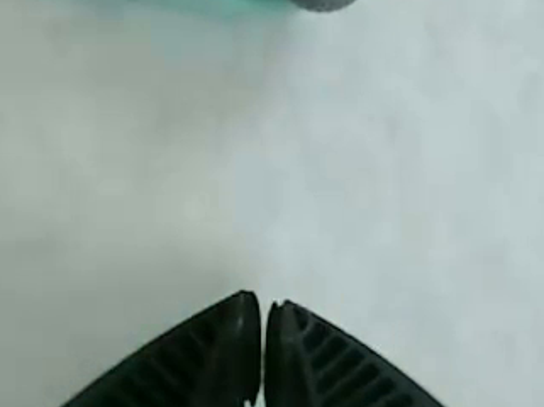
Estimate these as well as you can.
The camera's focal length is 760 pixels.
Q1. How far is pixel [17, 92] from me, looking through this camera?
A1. 0.162 m

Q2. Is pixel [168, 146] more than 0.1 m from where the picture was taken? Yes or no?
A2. Yes

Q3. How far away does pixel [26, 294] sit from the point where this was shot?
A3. 0.158 m

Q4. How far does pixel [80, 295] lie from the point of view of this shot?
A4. 0.158 m

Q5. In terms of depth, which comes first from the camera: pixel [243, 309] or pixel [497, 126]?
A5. Pixel [243, 309]

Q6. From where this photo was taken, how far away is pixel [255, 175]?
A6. 0.165 m

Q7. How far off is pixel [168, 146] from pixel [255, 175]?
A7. 0.019 m

